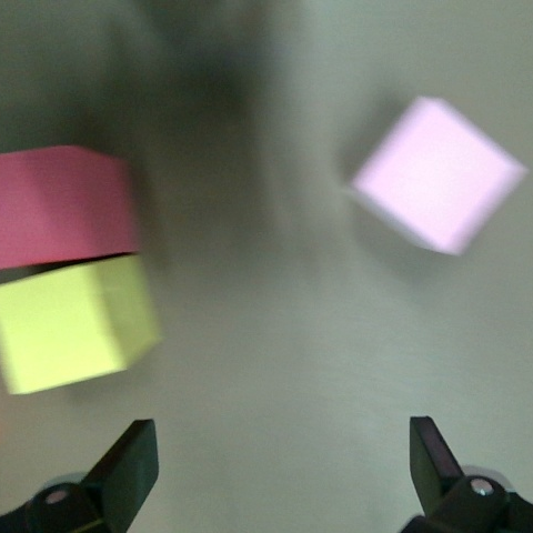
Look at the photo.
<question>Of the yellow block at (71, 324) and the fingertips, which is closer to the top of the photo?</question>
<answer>The yellow block at (71, 324).</answer>
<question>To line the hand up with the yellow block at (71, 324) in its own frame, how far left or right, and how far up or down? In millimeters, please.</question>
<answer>117mm left, 22mm up.</answer>
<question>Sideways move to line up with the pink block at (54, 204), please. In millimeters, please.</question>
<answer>124mm left.</answer>
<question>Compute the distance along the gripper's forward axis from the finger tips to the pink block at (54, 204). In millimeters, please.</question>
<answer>Around 72mm.</answer>
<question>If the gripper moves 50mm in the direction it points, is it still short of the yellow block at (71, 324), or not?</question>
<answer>Yes.</answer>
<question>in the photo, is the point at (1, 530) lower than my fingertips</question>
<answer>Yes.</answer>
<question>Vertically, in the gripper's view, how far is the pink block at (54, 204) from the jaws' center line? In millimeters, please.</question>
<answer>86mm up.</answer>
